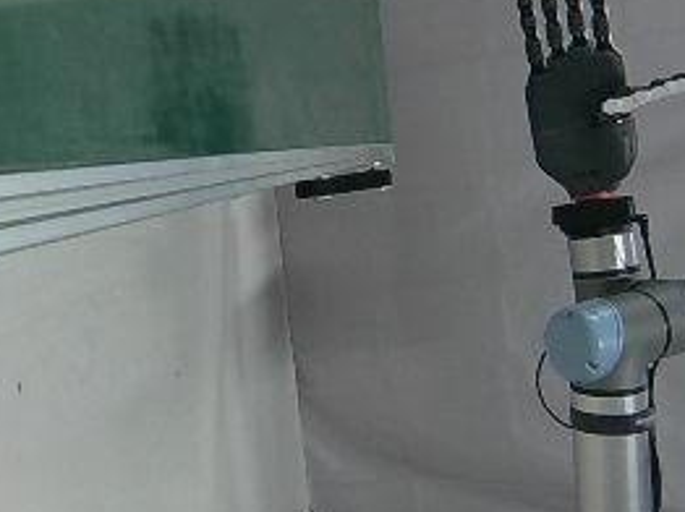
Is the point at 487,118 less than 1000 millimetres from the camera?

nope

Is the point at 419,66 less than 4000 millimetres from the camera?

yep

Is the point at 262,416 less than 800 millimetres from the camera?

nope

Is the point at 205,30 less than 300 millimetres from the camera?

nope

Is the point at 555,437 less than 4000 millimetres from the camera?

yep

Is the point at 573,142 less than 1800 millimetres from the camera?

yep

